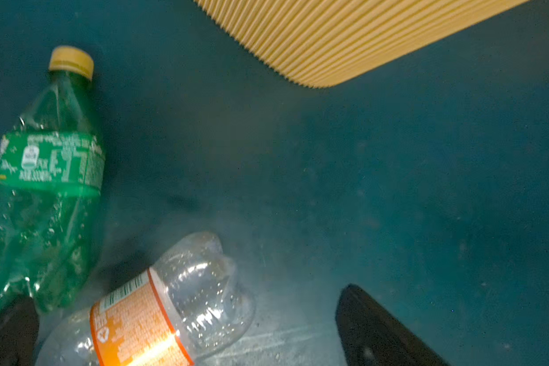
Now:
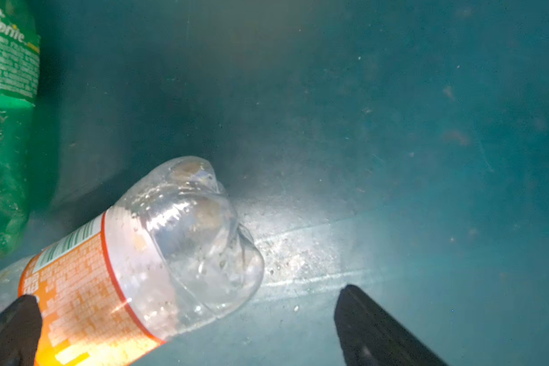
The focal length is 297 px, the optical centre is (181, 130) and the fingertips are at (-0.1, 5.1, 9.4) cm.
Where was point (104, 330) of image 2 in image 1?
[156, 349]
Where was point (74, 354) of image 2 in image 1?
out of view
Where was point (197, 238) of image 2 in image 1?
[214, 285]
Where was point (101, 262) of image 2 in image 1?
[154, 300]
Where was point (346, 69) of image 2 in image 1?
[296, 176]
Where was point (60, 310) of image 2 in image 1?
[125, 336]
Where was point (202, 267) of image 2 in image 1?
[217, 305]
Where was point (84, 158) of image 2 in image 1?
[122, 234]
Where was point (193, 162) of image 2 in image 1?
[207, 235]
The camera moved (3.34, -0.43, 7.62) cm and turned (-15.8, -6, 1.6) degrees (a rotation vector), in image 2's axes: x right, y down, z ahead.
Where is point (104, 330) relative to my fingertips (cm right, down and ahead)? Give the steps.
Match in image 1: (156, 349)
Lens distortion: small
Without the rotation = (156, 349) rotated by (15.8, 6, -1.6) degrees = (193, 241)
Disparity in x = 193 − 104 = 89 px
Pixels from centre = 193 − 181 = 12 px
Depth = (focal length × move right − pixels from centre × move ahead) / disparity = (297 × 3.34 − 12 × 7.62) / 89 = (991.98 − 91.44) / 89 = 900.54 / 89 = 10.1 cm
Right of the camera ≈ -2.6 cm
Down from the camera ≈ 6.3 cm
Offset = (right, down, depth) − fingertips = (-2.6, 6.3, 10.1) − (-0.1, 5.1, 9.4) = (-2.5, 1.2, 0.7) cm
If I closed now, would that point be between the fingertips? maybe
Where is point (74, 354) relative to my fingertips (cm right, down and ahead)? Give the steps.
Match in image 1: out of view, so can't triangulate
Estimated depth ≈ 10.3 cm
Right of the camera ≈ -3.7 cm
Down from the camera ≈ 7.2 cm
Offset = (right, down, depth) − fingertips = (-3.7, 7.2, 10.3) − (-0.1, 5.1, 9.4) = (-3.6, 2.1, 0.9) cm
If I closed now, would that point be between the fingertips? no
